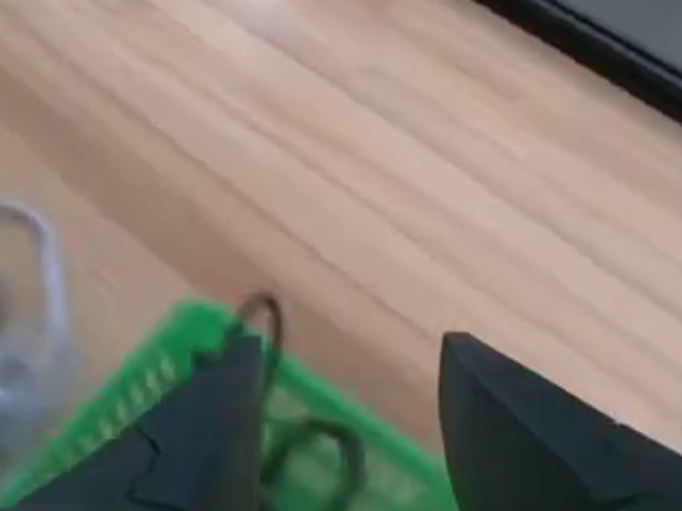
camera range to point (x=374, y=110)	14.8 inches.
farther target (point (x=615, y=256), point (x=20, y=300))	Point (x=615, y=256).
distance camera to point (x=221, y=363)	3.6 inches.
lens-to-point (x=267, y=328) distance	11.5 inches.
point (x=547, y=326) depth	12.7 inches.
